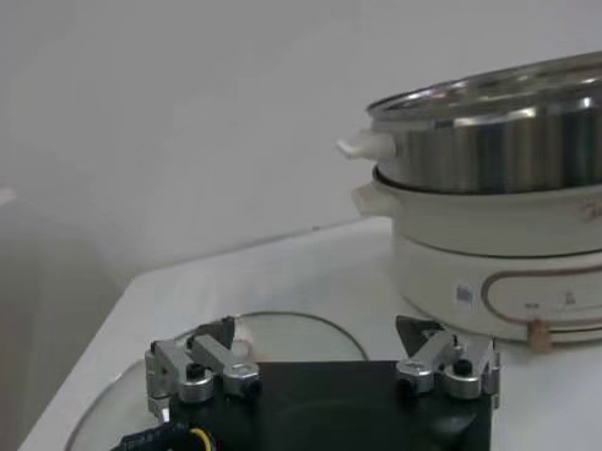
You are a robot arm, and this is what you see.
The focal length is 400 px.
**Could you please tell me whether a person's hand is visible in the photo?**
No, there is no person's hand in view.

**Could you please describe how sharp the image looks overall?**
Slightly soft and blurry

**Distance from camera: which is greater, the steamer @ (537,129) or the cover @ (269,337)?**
cover

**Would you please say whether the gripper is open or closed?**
It is open

